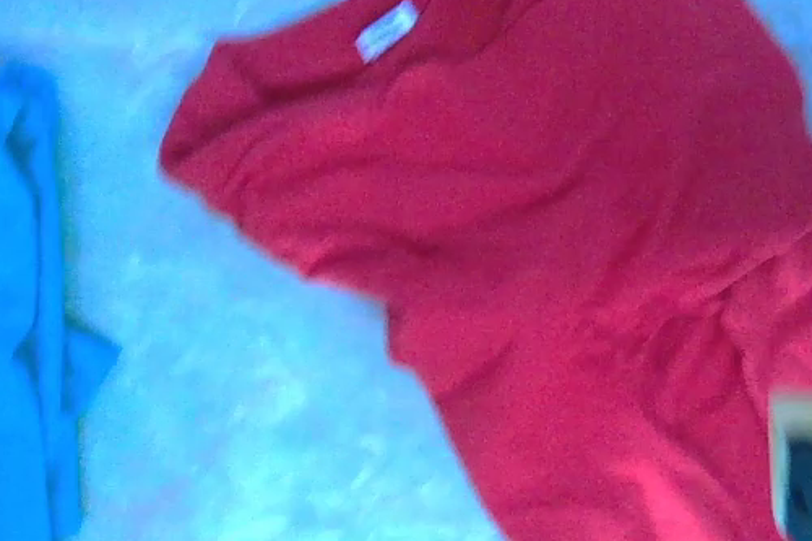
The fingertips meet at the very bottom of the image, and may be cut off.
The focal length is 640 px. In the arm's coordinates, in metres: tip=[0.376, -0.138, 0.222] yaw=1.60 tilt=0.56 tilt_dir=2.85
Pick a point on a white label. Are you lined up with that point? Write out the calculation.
White label: pixel (395, 23)
Going straight down, the gripper lands at: (405, 408)
Gap right in the picture ≈ -0.008 m
Gap up in the picture ≈ 0.175 m
Picture right, in the arm's axes = (cos(yaw), sin(yaw)) = (cos(1.60), sin(1.60)) = (-0.029, 1.000)
Picture up, in the arm's axes = (-sin(yaw), cos(yaw)) = (-1.000, -0.029)
Move = gap right · picture right + gap up · picture up = -0.008 · (-0.029, 1.000) + 0.175 · (-1.000, -0.029) = (-0.175, -0.013) m
Goal = tip + move = (0.376, -0.138) + (-0.175, -0.013) = (0.201, -0.151) m
Length of the move = √((-0.175)² + (-0.013)²) = 0.175 m
Lined up (within 0.02 m)? 0.175 ≥ 0.02, so no
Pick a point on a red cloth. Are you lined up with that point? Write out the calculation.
Red cloth: pixel (580, 192)
Going straight down, the gripper lands at: (405, 408)
Gap right in the picture ≈ 0.079 m
Gap up in the picture ≈ 0.103 m
Picture right, in the arm's axes = (cos(yaw), sin(yaw)) = (cos(1.60), sin(1.60)) = (-0.029, 1.000)
Picture up, in the arm's axes = (-sin(yaw), cos(yaw)) = (-1.000, -0.029)
Move = gap right · picture right + gap up · picture up = 0.079 · (-0.029, 1.000) + 0.103 · (-1.000, -0.029) = (-0.105, 0.076) m
Goal = tip + move = (0.376, -0.138) + (-0.105, 0.076) = (0.271, -0.062) m
Length of the move = √((-0.105)² + 0.076²) = 0.130 m
Lined up (within 0.02 m)? 0.130 ≥ 0.02, so no
